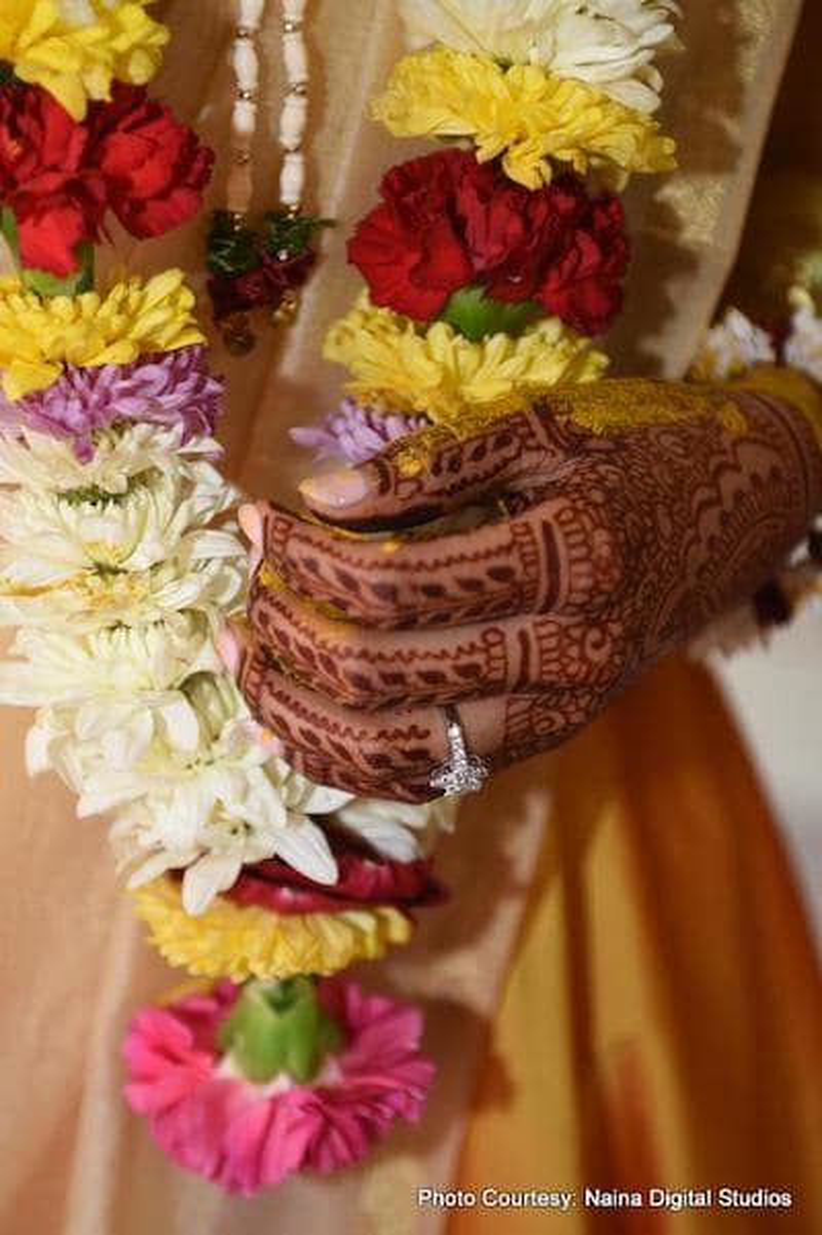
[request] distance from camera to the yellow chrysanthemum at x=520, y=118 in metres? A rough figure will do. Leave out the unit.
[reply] 0.44
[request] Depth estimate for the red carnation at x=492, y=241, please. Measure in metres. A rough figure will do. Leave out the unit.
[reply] 0.44
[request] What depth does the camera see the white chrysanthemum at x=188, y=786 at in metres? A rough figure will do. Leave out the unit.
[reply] 0.45
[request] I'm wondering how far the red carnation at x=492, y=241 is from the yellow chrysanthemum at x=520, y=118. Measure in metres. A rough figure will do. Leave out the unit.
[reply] 0.03
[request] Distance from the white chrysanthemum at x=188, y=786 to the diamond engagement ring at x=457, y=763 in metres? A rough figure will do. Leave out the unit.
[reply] 0.07
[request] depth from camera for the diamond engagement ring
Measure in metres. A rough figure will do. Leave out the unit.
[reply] 0.42
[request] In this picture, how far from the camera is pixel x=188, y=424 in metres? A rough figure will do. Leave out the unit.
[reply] 0.44
